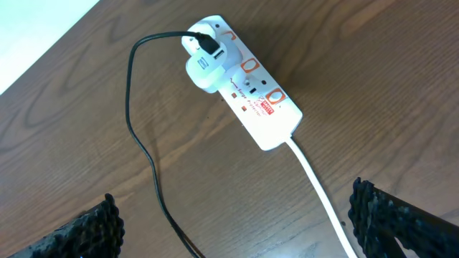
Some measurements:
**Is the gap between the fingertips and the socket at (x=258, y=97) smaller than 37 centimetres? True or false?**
true

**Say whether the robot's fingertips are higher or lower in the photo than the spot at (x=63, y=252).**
higher

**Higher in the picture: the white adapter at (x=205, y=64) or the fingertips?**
the white adapter at (x=205, y=64)

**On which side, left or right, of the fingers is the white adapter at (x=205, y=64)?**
left

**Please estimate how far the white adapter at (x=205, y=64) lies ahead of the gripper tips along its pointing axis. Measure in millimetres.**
about 215 millimetres

